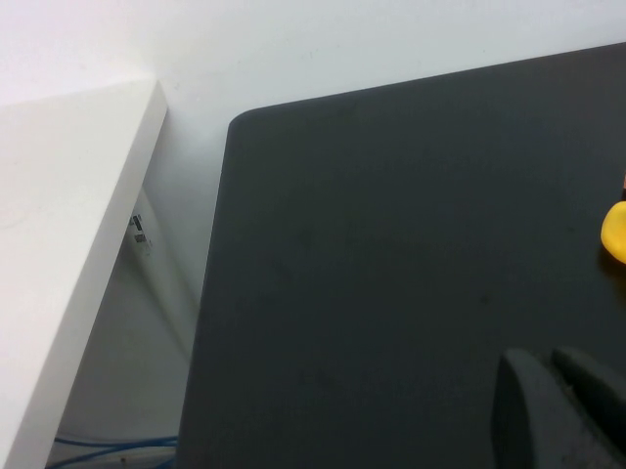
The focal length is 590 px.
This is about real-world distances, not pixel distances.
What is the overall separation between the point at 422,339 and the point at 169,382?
76.9cm

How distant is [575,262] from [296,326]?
0.212m

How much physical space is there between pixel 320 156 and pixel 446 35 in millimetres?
228

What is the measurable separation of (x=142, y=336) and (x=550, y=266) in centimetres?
73.5

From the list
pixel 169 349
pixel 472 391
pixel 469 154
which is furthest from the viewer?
pixel 169 349

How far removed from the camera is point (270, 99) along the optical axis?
757 millimetres

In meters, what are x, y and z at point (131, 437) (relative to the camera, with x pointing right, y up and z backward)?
(-0.359, -0.387, -1.175)

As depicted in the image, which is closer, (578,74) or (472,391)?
(472,391)

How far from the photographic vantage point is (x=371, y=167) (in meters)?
0.595

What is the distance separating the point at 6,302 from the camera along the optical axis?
0.452m

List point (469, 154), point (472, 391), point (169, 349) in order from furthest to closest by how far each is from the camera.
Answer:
1. point (169, 349)
2. point (469, 154)
3. point (472, 391)

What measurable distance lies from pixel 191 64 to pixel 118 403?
673 millimetres

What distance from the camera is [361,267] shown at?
481mm

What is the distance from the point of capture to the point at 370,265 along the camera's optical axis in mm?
481

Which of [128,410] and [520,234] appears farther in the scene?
[128,410]

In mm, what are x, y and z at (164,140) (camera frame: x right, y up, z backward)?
(-200, 134, -796)

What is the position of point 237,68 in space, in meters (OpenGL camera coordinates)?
(-0.095, 0.210, -0.731)

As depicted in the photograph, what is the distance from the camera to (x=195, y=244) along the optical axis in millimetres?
914

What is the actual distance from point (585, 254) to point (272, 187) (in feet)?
0.970

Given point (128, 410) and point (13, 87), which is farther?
point (128, 410)

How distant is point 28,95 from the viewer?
75.0 cm

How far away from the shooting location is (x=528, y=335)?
1.307 ft

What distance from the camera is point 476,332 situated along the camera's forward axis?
40.8 centimetres
